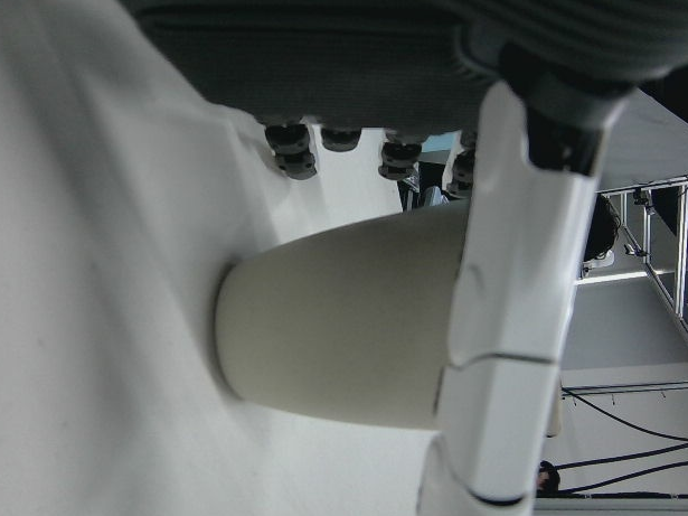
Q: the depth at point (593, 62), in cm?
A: Somewhere near 6.1 cm.
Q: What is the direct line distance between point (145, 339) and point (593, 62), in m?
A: Roughly 0.128 m in a straight line.
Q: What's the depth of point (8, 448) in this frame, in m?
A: I'd say 0.102 m.
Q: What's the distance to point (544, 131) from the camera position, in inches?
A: The camera is 2.8 in from point (544, 131).
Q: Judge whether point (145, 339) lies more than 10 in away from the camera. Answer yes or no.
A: No.
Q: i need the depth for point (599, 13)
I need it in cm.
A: 5.6 cm or so.
